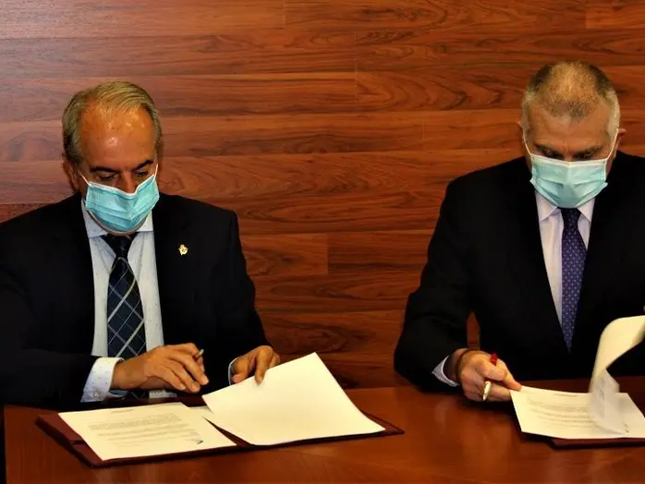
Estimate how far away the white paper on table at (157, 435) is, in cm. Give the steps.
Endpoints: (59, 413), (235, 445)
Actual size ≈ 38.0 cm
Apparent size = √((235 − 59)² + (445 − 413)²) = 179 px
Focal length ≈ 1190 px
Distance from the camera = focal length × actual size ÷ apparent size = 1190 × 38.0 ÷ 179 = 252.6 cm
